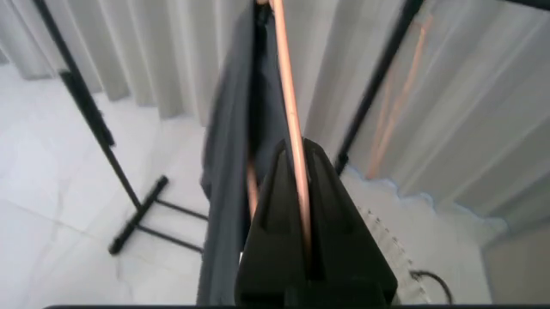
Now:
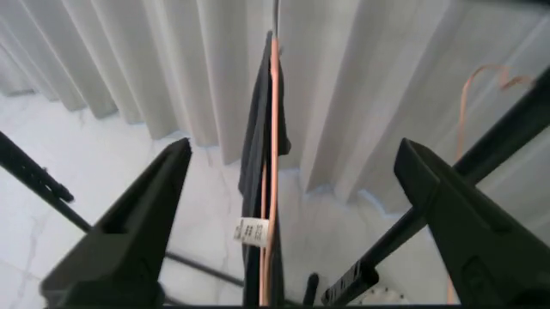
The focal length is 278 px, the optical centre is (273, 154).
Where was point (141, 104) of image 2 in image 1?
[156, 85]
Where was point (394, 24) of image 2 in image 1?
[365, 18]
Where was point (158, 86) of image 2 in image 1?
[172, 70]
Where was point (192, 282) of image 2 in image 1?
[201, 231]
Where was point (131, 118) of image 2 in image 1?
[141, 101]
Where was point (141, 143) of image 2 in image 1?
[151, 124]
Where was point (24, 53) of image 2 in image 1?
[50, 40]
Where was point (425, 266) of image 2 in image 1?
[394, 221]
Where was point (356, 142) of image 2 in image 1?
[337, 116]
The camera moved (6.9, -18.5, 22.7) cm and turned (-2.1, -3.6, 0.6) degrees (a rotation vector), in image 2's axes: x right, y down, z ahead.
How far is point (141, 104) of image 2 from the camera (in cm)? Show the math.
Match in image 1: (156, 85)
Lens distortion: small
With the camera's turn undone = (156, 85) rotated by (2.1, 3.6, -0.6) degrees = (174, 77)
Shift in x = 174 − 141 = 33 px
Pixels from centre = 174 − 273 = -99 px
Depth = (focal length × move right − pixels from centre × move ahead) ÷ shift = (278 × 6.9 − (-99) × 22.7) ÷ 33 = (1918.2 − (-2247.3)) ÷ 33 = 4165.5 ÷ 33 = 126.2 cm
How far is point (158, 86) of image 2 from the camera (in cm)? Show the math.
Match in image 1: (172, 70)
Lens distortion: small
With the camera's turn undone = (172, 70) rotated by (2.1, 3.6, -0.6) degrees = (189, 62)
Shift in x = 189 − 158 = 31 px
Pixels from centre = 189 − 273 = -84 px
Depth = (focal length × move right − pixels from centre × move ahead) ÷ shift = (278 × 6.9 − (-84) × 22.7) ÷ 31 = (1918.2 − (-1906.8)) ÷ 31 = 3825 ÷ 31 = 123.4 cm
